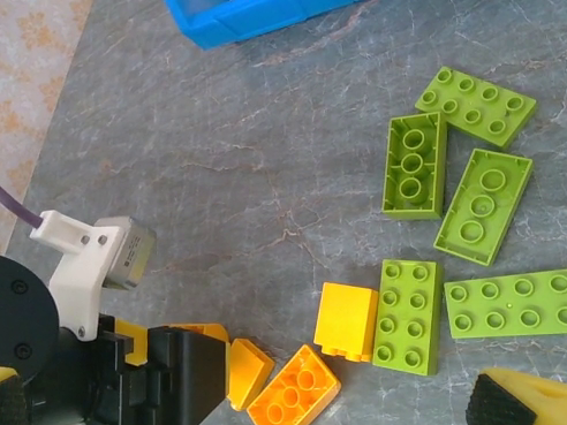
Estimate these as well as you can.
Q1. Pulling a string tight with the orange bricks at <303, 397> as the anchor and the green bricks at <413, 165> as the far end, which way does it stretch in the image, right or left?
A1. Right

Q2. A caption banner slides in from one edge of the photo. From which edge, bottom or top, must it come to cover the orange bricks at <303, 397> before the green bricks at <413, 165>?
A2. Bottom

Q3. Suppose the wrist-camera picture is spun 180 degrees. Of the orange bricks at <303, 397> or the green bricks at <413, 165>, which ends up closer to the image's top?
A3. The orange bricks

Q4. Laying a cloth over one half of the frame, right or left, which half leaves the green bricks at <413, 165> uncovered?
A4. Left

